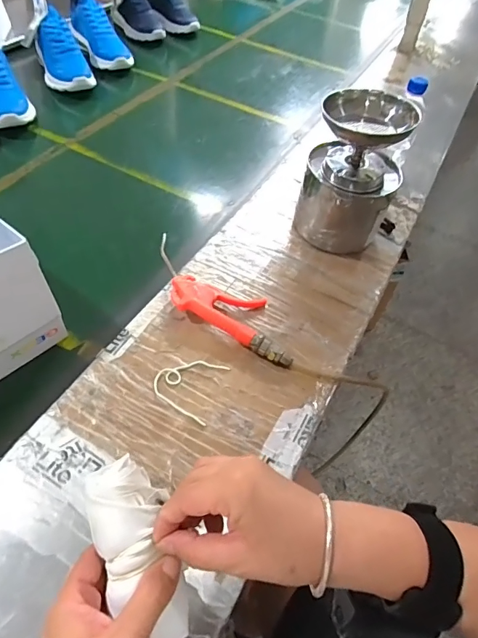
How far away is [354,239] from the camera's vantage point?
0.67 metres

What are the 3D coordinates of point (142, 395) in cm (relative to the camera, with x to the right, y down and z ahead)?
(-11.1, 8.8, 48.9)

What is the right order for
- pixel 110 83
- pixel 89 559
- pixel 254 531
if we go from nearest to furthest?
pixel 254 531, pixel 89 559, pixel 110 83

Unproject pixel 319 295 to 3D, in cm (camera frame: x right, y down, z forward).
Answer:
(12.0, -3.5, 62.7)

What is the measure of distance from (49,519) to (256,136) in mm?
849

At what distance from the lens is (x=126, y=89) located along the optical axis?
1.06 meters

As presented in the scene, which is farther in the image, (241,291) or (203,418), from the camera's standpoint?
(241,291)

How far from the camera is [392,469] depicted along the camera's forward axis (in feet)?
4.06

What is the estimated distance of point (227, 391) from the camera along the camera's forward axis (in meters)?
0.50

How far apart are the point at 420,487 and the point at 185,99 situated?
1.20m

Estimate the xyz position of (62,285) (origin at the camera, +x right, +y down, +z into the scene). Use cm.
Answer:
(-25.1, -4.7, 60.3)

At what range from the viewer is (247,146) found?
3.066 ft

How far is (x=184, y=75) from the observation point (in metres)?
1.12

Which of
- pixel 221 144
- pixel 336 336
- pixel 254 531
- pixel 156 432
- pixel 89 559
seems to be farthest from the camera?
pixel 221 144

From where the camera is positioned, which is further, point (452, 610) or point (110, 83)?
point (110, 83)

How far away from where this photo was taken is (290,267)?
0.65 metres

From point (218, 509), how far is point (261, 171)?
2.355ft

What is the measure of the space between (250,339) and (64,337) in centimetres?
24.5

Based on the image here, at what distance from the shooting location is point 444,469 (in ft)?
4.15

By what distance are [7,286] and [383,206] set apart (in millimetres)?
507

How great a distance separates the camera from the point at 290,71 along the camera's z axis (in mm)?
1178

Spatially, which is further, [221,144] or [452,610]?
[221,144]

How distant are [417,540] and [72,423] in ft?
1.16
